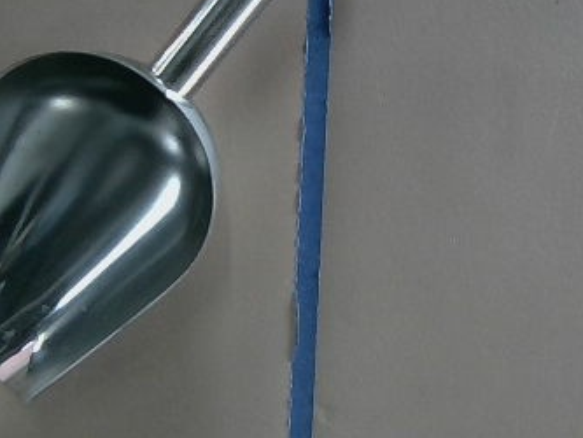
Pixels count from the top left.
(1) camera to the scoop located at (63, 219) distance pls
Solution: roughly 311 millimetres
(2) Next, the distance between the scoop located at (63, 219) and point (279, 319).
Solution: roughly 96 millimetres
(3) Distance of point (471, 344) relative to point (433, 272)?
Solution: roughly 35 millimetres
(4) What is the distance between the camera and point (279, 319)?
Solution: roughly 343 millimetres
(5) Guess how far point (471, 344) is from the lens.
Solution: roughly 340 millimetres
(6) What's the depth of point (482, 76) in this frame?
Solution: roughly 325 millimetres
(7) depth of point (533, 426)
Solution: roughly 343 millimetres
